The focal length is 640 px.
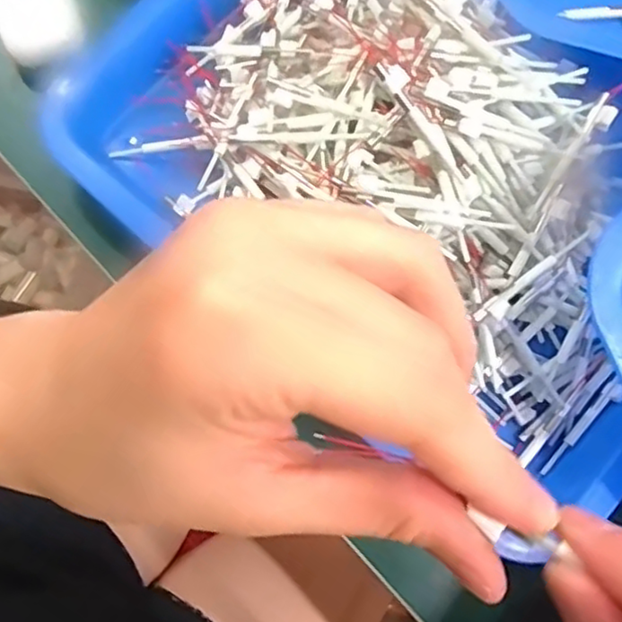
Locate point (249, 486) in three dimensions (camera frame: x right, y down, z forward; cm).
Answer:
(-1.3, 3.5, 12.6)

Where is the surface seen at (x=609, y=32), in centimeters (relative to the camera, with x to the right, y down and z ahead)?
(14.3, -13.4, 32.8)

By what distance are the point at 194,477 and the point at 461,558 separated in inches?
2.23

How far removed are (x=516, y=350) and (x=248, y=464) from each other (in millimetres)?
215

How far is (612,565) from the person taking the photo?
0.128 meters

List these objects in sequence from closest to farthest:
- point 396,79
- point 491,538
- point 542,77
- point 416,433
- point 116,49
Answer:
point 416,433
point 491,538
point 396,79
point 542,77
point 116,49

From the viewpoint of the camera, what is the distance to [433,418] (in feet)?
0.366

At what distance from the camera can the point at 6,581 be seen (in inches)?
14.14

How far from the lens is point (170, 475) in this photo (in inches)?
4.79

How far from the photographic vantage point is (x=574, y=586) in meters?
0.131

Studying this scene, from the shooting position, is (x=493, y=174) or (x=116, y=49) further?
(x=116, y=49)

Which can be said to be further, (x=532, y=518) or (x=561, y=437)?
(x=561, y=437)

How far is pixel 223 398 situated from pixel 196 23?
11.77 inches

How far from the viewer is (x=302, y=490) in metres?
0.128

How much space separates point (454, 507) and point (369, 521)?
0.69 inches

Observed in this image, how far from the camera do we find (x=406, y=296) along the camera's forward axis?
14.7 cm

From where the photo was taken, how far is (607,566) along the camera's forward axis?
5.07 inches

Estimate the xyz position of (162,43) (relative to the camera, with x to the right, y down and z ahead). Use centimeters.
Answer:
(-8.0, -14.1, 33.8)

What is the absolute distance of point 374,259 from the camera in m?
0.141

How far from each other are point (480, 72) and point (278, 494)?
0.745ft

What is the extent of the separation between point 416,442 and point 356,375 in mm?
17

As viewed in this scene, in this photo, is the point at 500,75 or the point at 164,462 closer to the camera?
the point at 164,462

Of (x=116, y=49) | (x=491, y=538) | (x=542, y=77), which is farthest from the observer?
(x=116, y=49)
